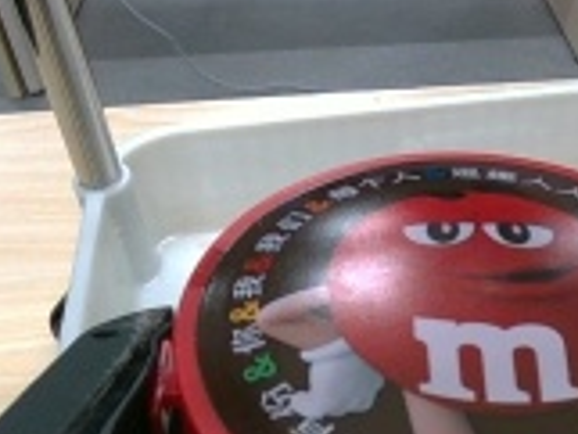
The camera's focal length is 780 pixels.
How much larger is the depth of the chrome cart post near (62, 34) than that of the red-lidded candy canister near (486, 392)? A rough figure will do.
5 inches
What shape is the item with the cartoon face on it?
It is round, with a curved rim.
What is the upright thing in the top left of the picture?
It is a shiny metal pole attached to the corner of the white tray.
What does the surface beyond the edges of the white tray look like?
It looks like a light, wood-grained surface, with a grey area further back.
